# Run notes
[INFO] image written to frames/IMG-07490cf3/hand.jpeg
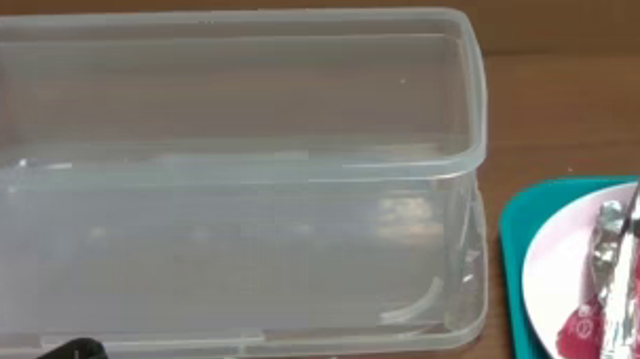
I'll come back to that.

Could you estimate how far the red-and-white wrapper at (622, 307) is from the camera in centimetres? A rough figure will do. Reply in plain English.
28 cm, roughly.
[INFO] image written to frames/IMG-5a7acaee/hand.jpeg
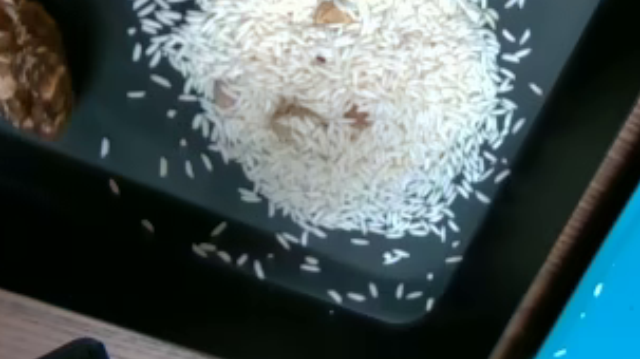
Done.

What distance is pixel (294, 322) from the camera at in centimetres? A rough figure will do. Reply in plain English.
Somewhere near 26 cm.
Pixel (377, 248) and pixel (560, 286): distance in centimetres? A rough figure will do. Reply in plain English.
8 cm or so.
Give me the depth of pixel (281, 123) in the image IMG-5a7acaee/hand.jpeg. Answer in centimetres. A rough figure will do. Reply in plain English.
Around 24 cm.
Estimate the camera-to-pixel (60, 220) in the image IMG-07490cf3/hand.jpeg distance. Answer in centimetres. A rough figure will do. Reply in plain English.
Estimated at 30 cm.
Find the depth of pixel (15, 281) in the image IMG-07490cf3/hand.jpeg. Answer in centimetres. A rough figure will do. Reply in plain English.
The depth is 33 cm.
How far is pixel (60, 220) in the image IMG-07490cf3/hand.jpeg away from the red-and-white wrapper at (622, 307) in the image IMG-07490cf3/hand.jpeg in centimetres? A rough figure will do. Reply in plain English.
My estimate is 24 cm.
